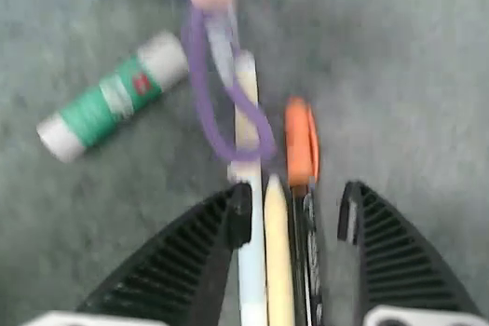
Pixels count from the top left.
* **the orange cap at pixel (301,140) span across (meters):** 0.017
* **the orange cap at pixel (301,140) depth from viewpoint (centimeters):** 21.2
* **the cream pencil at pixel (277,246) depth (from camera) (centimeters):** 19.3
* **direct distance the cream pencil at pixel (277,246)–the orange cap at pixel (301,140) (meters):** 0.053
